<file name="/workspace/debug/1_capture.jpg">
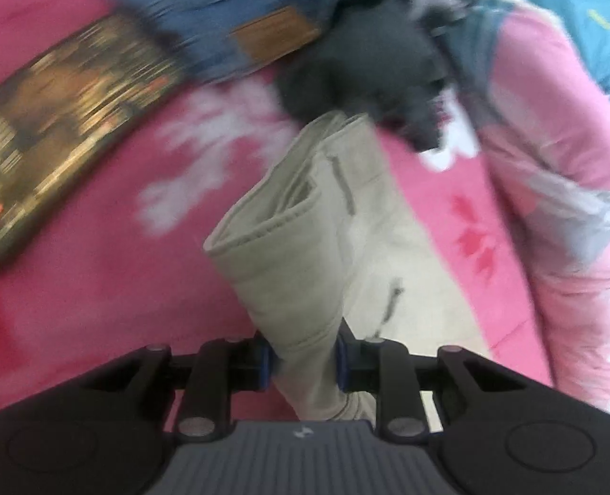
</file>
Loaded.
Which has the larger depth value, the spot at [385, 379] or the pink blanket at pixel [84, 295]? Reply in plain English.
The pink blanket at pixel [84, 295] is further away.

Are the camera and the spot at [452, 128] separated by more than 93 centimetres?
no

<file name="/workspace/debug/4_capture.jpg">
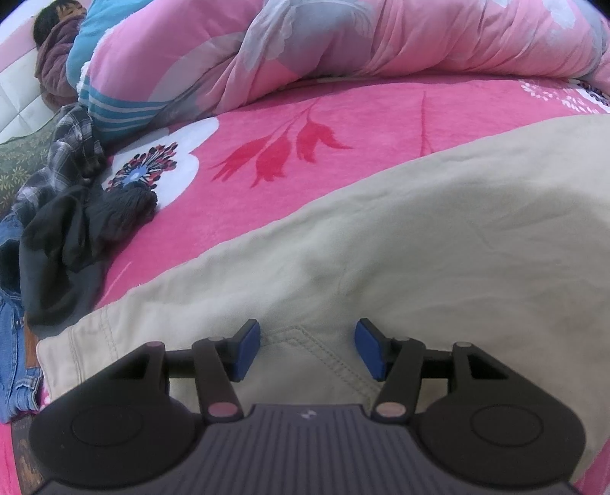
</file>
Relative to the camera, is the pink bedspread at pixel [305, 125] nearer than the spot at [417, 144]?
no

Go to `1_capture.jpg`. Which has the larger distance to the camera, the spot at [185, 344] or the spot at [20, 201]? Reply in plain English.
The spot at [185, 344] is further away.

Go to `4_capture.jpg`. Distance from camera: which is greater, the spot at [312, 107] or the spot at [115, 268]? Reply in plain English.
It's the spot at [312, 107].

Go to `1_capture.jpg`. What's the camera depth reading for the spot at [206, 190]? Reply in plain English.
Roughly 19.8 centimetres.

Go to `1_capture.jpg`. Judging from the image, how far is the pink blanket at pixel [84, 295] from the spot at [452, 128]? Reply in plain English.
Best guess: 45.0 centimetres.

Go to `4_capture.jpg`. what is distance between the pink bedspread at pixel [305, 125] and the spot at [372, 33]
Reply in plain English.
I'd say 18.4 centimetres.

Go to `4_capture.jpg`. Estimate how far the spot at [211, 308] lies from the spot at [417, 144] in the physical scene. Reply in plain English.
Just about 23.3 centimetres.

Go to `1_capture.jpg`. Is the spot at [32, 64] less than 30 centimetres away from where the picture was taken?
yes

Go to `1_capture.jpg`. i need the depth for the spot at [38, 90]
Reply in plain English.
13.6 centimetres.

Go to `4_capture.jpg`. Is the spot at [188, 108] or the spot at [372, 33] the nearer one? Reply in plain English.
The spot at [372, 33] is closer.

